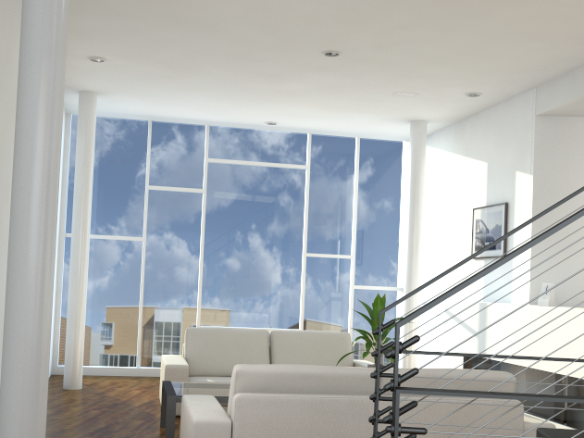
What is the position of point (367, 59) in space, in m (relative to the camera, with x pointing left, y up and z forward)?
(-0.50, 1.04, 5.43)

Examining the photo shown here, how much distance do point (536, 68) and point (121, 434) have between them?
3.51m

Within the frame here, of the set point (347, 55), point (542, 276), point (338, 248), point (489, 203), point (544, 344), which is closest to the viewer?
point (544, 344)

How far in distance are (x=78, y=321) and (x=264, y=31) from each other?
2945mm

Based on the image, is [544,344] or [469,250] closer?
[544,344]

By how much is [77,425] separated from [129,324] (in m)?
2.74

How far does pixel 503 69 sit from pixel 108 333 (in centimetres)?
427

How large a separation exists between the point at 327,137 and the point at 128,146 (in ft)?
6.38

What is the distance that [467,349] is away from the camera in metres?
6.05

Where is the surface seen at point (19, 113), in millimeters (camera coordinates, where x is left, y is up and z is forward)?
(868, 336, 2619)

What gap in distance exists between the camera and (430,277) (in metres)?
7.65

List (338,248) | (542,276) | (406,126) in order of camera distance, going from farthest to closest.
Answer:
(338,248), (406,126), (542,276)

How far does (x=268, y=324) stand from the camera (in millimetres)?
7919

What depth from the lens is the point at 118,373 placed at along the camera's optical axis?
296 inches

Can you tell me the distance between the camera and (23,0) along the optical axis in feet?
8.74

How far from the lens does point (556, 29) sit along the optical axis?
15.3 ft

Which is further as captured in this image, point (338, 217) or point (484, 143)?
point (338, 217)

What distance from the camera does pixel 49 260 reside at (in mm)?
2609

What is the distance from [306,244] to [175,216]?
1303 millimetres

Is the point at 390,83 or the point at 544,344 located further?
the point at 390,83

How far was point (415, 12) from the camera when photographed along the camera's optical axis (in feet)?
14.7

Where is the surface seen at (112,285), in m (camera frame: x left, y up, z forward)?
(1.68, -0.62, 7.63)

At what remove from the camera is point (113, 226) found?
767 cm
